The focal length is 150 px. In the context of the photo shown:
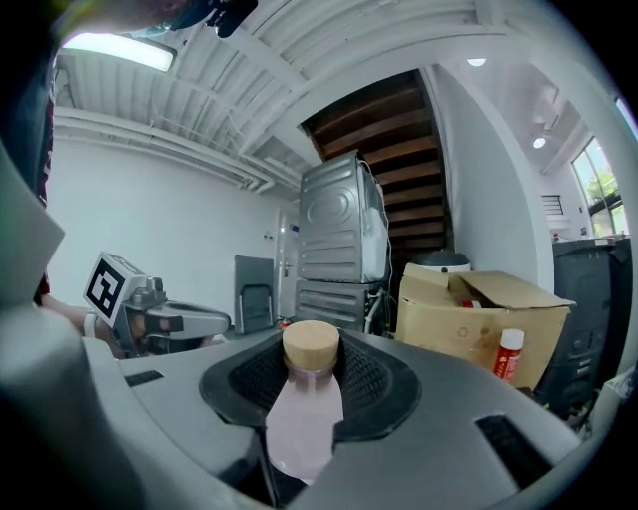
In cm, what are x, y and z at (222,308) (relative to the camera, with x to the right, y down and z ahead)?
(-133.6, 74.7, 181.1)

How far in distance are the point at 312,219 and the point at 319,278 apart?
402mm

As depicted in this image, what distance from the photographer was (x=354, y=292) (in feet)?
2.558

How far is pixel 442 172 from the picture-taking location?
3.891ft

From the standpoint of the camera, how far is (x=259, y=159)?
1623 mm

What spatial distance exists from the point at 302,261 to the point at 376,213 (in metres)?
0.587

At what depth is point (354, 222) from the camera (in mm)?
823

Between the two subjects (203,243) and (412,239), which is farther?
(412,239)

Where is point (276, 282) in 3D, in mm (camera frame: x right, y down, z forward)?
(-732, 478, 2496)

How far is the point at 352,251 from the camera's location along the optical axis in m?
0.815

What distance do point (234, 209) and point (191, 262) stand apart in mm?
997

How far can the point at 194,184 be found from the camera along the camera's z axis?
1615 millimetres

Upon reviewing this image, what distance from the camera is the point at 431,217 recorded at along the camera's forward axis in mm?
1624

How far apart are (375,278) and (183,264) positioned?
6.982 feet

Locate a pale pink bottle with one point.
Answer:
(306, 416)

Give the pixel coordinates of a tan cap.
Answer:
(310, 343)

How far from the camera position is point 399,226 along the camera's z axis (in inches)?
79.67

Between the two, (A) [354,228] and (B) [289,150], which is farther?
(B) [289,150]

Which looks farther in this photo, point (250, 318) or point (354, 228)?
point (250, 318)
